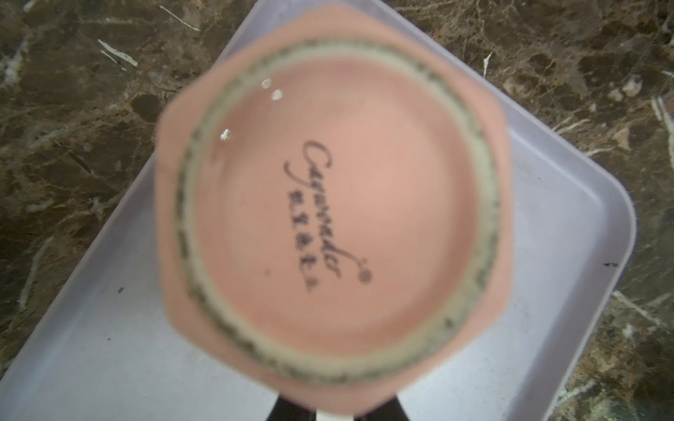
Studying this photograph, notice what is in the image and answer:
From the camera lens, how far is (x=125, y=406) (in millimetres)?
135

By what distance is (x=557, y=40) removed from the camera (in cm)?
16.5

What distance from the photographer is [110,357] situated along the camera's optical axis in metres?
0.136

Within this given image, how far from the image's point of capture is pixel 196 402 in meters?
0.138

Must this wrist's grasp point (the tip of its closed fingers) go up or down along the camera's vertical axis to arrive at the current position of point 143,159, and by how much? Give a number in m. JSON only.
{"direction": "up", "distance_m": 0.080}

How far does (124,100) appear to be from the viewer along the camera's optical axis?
14.4 cm

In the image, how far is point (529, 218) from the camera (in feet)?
0.512

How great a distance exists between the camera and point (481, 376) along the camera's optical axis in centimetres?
15.1

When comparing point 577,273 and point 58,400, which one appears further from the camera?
point 577,273

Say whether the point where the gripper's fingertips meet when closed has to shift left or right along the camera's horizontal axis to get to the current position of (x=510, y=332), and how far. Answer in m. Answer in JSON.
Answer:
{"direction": "right", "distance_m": 0.116}

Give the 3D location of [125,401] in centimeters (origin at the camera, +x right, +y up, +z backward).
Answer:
(-12.0, -10.3, -13.6)

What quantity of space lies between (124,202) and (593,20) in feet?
1.067

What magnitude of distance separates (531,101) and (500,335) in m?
0.150

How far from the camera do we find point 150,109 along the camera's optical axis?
0.145m

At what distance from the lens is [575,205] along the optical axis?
159mm

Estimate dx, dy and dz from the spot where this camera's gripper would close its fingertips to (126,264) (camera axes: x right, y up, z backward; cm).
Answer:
(-12.1, 2.2, -4.4)

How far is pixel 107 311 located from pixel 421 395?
195mm

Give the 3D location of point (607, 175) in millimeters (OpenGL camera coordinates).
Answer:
(173, 21, -148)

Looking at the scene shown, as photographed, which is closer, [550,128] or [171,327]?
[171,327]

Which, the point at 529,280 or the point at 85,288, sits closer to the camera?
the point at 85,288

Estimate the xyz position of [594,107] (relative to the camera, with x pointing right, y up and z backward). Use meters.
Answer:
(0.183, 0.068, -0.166)

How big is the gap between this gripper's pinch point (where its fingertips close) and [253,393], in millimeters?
84

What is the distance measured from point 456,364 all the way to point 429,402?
28 mm

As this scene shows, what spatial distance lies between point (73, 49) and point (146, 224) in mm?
109

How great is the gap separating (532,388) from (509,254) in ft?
0.272
